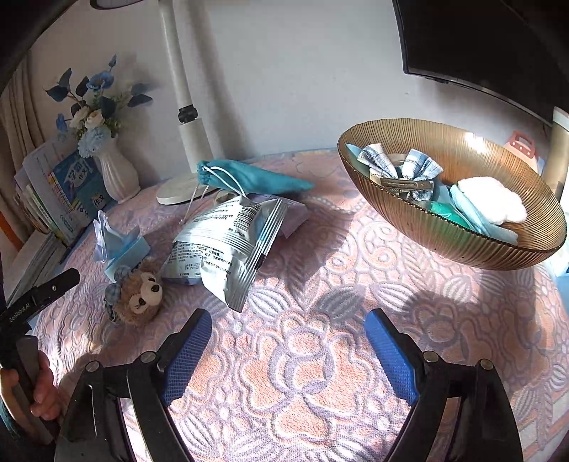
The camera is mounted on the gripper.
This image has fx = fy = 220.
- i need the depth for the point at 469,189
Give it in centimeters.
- 19 cm
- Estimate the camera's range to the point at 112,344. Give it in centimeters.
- 16 cm
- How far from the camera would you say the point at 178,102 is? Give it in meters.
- 0.29 m
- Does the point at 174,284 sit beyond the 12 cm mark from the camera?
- Yes
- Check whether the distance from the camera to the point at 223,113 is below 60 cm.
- Yes
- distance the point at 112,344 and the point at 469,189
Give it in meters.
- 0.43 m
